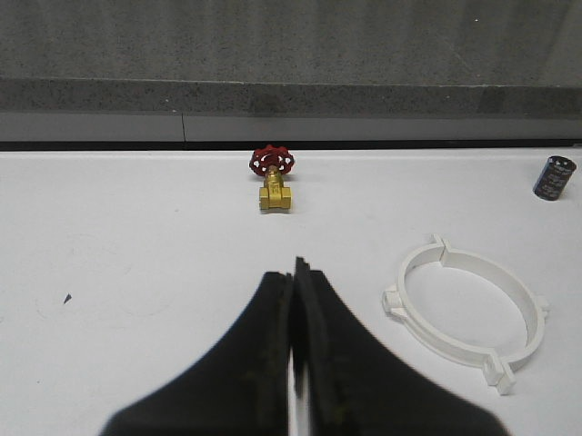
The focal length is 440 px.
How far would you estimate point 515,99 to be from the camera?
55.6cm

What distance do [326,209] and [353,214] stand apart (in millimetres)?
30

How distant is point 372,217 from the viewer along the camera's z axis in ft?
1.62

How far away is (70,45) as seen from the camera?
0.57m

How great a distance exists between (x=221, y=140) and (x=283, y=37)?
0.18 meters

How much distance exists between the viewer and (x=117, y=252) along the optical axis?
17.06 inches

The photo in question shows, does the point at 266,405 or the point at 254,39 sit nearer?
the point at 266,405

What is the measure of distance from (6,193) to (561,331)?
0.57m

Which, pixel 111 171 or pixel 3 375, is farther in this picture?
pixel 111 171

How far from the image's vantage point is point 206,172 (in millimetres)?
542

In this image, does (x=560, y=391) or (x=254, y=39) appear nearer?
(x=560, y=391)

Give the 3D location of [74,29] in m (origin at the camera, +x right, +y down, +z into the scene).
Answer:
(-0.294, -0.228, 0.608)

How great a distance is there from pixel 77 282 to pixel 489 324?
0.37 m

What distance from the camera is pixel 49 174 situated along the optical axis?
1.713 feet

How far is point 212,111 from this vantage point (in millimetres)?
537

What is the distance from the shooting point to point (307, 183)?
535mm

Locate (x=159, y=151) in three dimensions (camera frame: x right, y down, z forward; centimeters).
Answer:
(-16.9, -6.0, 57.3)

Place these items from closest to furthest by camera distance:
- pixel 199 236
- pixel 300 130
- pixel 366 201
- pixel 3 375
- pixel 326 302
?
pixel 326 302 < pixel 3 375 < pixel 199 236 < pixel 366 201 < pixel 300 130

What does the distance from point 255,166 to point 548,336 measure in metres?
0.34

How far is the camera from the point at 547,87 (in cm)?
55.1

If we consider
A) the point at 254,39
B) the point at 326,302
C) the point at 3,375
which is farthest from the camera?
the point at 254,39

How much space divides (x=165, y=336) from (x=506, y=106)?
0.48 metres

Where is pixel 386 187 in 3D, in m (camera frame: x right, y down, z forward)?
(0.113, -0.012, 0.537)
